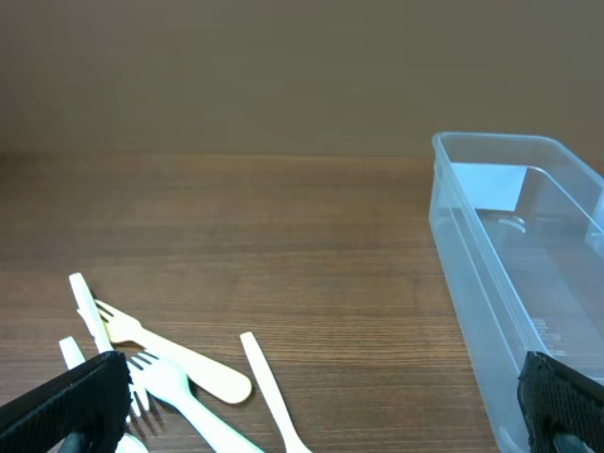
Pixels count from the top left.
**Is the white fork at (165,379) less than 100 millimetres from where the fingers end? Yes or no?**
no

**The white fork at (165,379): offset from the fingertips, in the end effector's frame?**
left: 105 millimetres; down: 135 millimetres; forward: 125 millimetres

